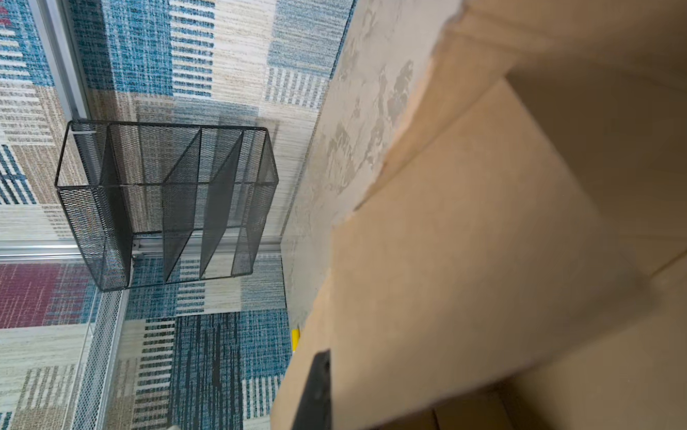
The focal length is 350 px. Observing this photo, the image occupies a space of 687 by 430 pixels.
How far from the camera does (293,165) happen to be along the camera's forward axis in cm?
74.9

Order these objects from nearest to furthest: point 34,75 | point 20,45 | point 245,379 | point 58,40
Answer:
point 58,40
point 20,45
point 34,75
point 245,379

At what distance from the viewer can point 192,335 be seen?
31.63 inches

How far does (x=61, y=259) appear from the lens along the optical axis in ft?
2.613

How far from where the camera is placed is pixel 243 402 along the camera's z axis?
30.31 inches

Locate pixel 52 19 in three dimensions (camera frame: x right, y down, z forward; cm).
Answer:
(-35.7, -22.4, 39.5)

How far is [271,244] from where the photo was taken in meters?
0.961

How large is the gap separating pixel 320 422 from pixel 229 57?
0.565 meters

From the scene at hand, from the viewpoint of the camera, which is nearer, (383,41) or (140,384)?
(383,41)

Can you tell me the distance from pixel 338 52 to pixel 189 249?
607 millimetres

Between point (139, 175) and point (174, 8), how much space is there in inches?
13.59

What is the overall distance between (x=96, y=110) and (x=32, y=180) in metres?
0.214

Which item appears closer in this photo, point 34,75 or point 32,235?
point 34,75

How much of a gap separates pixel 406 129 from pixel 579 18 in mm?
33

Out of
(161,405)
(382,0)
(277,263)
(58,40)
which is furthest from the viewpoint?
(277,263)

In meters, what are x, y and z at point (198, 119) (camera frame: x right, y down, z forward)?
(-0.265, -0.165, 0.615)

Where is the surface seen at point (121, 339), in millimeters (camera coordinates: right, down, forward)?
(-466, 239, 744)

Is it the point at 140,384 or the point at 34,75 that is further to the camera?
the point at 140,384

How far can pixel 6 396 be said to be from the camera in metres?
0.654

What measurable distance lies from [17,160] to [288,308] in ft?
1.895

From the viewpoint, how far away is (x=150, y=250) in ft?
2.748

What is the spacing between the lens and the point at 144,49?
49.4 centimetres

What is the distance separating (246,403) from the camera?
770 mm
